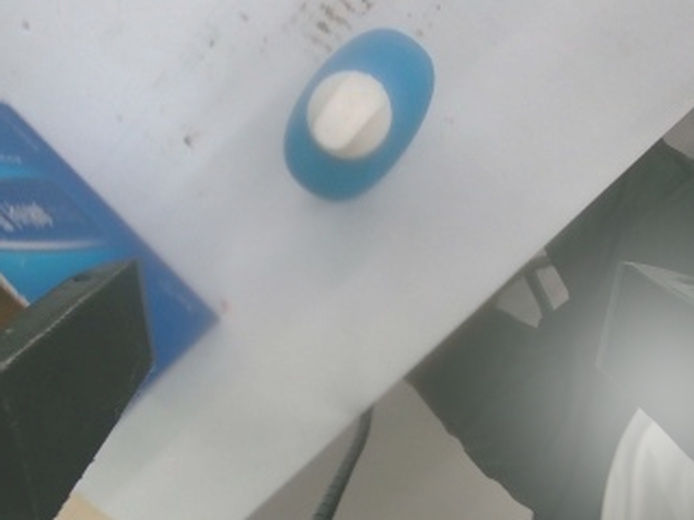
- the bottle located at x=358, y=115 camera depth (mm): 174
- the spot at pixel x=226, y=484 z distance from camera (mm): 404
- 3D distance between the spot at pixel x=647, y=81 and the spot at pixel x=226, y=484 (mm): 467
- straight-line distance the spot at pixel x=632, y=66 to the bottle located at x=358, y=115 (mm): 288
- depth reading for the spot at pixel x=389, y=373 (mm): 389
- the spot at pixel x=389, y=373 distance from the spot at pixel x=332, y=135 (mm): 260
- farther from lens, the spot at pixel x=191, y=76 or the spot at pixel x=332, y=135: spot at pixel x=191, y=76
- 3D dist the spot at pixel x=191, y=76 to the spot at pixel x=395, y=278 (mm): 224
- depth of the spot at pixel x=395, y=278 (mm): 378
